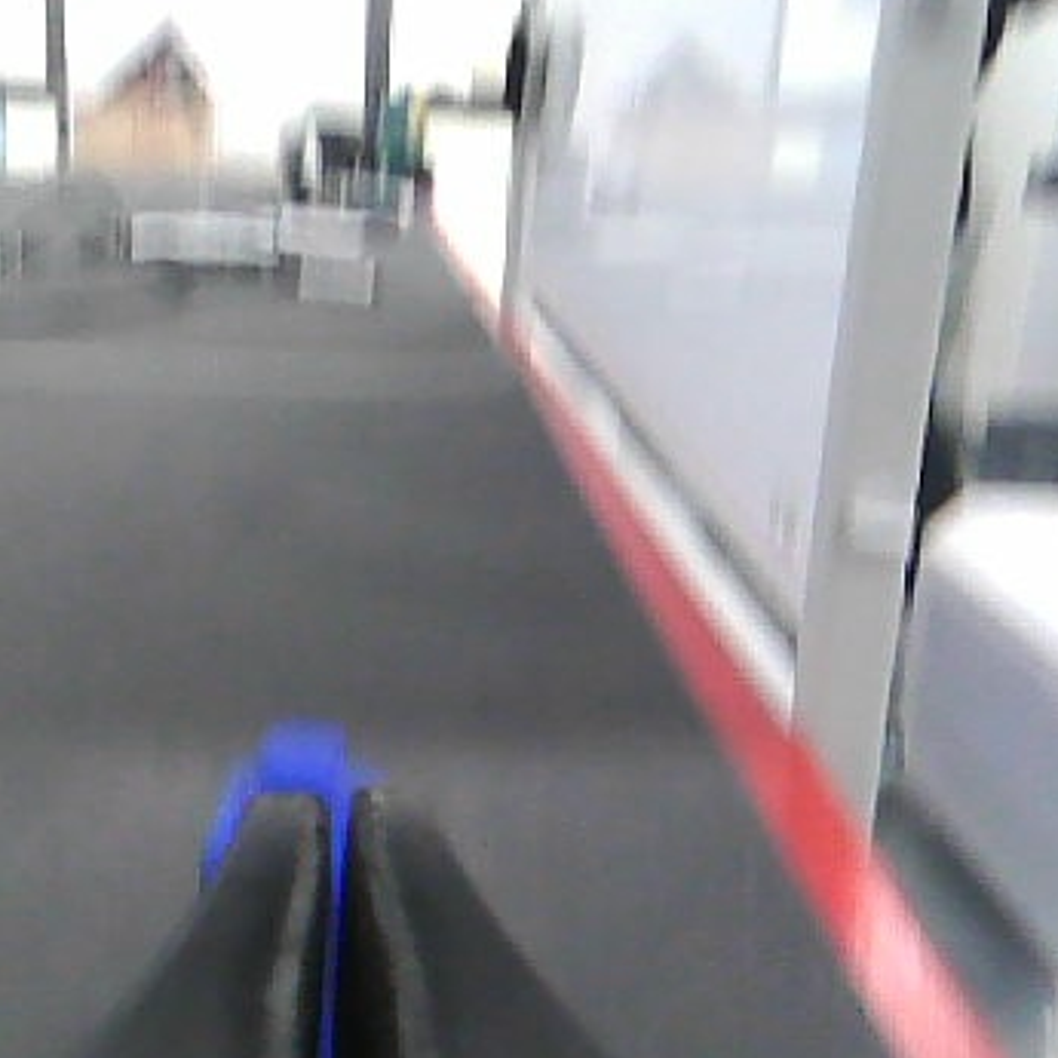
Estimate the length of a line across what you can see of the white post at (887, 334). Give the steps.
Actual span ~ 3.9 cm
Edges: (839, 328), (940, 342)
Apparent span = sqrt((940 - 839)**2 + (342 - 328)**2) = 102 px
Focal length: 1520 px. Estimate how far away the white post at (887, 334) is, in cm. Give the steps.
Depth = focal length * actual span / apparent span = 1520 * 3.9 / 102 = 58.1 cm
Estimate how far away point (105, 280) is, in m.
1.791
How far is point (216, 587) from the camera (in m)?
0.804
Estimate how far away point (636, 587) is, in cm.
82.5
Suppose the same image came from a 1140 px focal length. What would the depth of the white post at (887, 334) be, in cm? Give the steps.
Depth = focal length * actual span / apparent span = 1140 * 3.9 / 102 = 43.6 cm
